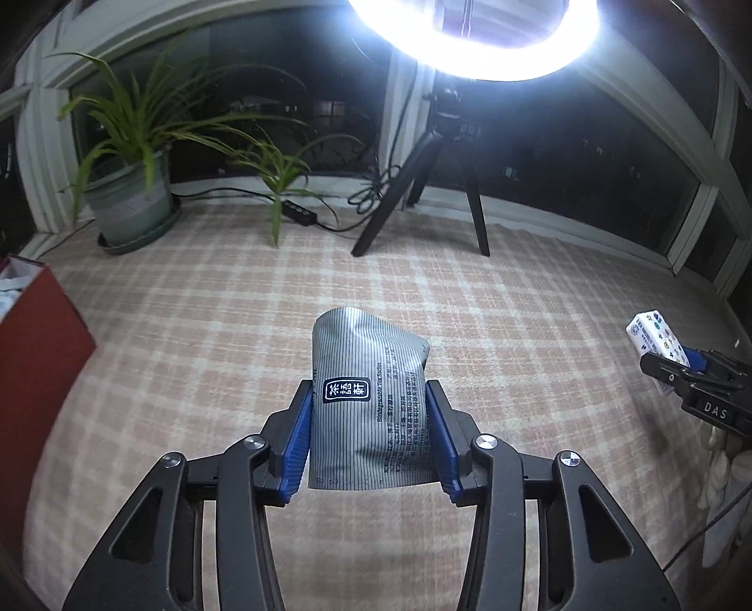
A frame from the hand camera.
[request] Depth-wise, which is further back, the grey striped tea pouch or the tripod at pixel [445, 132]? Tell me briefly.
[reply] Probably the tripod.
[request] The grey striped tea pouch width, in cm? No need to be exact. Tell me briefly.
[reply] Maybe 4 cm.
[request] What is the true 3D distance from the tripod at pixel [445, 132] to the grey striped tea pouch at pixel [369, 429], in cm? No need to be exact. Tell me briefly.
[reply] Approximately 27 cm.
